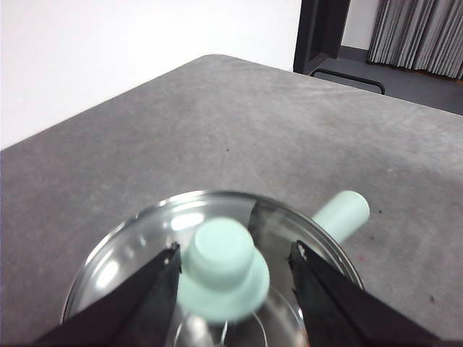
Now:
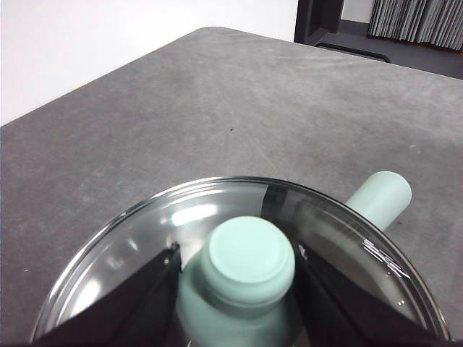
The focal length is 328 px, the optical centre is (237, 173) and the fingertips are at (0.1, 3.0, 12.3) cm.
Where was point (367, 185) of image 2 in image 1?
[331, 202]
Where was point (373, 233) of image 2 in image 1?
[326, 240]
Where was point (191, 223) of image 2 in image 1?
[186, 229]
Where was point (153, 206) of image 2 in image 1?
[156, 213]
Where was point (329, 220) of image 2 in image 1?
[296, 229]
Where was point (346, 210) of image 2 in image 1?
[308, 221]
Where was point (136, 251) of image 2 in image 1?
[143, 248]
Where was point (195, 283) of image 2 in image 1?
[187, 270]
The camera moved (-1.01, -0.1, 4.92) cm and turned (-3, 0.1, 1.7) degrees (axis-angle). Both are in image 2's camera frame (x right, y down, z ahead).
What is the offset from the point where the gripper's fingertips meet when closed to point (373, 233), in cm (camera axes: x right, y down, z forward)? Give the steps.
Match in image 1: (326, 240)
Lens distortion: small
Corrected for the turn = (326, 240) rotated by (3, -0.1, -1.7) degrees = (326, 220)
Parallax in x = 326 - 373 = -47 px
Pixels from centre = 326 - 237 = 89 px
Depth = (focal length * move right - pixels from centre * move ahead) / parallax = (328 * (-1.01) - 89 * 4.92) / (-47) = (-331.28 - 437.88) / (-47) = -769.16 / (-47) = 16.4 cm
Right of the camera = (x - centre x) * depth / focal length = (373 - 237) * 16.4 / 328 = 6.8 cm
Down from the camera = (y - centre y) * depth / focal length = (233 - 173) * 16.4 / 328 = 3.0 cm
Offset = (right, down, depth) - fingertips = (6.8, 3.0, 16.4) - (0.1, 3.0, 12.3) = (6.7, 0.0, 4.1) cm
Between the fingers? no
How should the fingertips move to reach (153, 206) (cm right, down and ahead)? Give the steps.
Match in image 1: (156, 213)
Lens distortion: small
Corrected for the turn = (156, 213) rotated by (3, -0.1, -1.7) degrees = (157, 198)
Parallax in y = 198 - 206 = -8 px, too small to triangulate
Depth by eye ≈ 17.7 cm
Right of the camera = (x - centre x) * depth / focal length = (153 - 237) * 17.7 / 328 = -4.5 cm
Down from the camera = (y - centre y) * depth / focal length = (206 - 173) * 17.7 / 328 = 1.8 cm
Offset = (right, down, depth) - fingertips = (-4.5, 1.8, 17.7) - (0.1, 3.0, 12.3) = (-4.6, -1.2, 5.4) cm
Between the fingers? no
